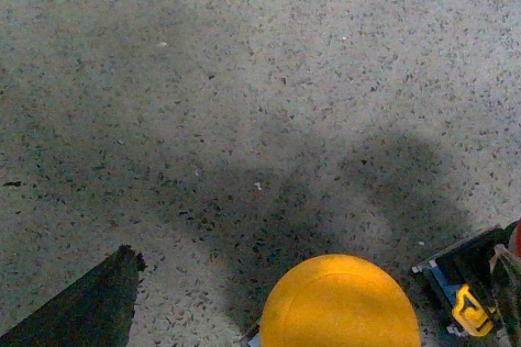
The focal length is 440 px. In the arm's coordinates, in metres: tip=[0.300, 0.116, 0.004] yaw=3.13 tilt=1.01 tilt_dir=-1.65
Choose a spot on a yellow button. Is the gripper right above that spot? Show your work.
Yellow button: at (339, 338)
Going straight down, the gripper lands at: (307, 267)
Error right in the image ≈ 0.007 m
Error up in the image ≈ -0.016 m
Image right, in the arm's axes = (cos(yaw), sin(yaw)) = (cos(3.13), sin(3.13)) = (-1.000, 0.012)
Image up, in the arm's axes = (-sin(yaw), cos(yaw)) = (-0.012, -1.000)
Move = error right · image right + error up · image up = 0.007 · (-1.000, 0.012) + (-0.016) · (-0.012, -1.000) = (-0.007, 0.016) m
Goal = tip + move = (0.300, 0.116) + (-0.007, 0.016) = (0.293, 0.132) m
Length of the move = √((-0.007)² + 0.016²) = 0.017 m
Lined up (within 0.02 m)? 0.017 < 0.02, so yes
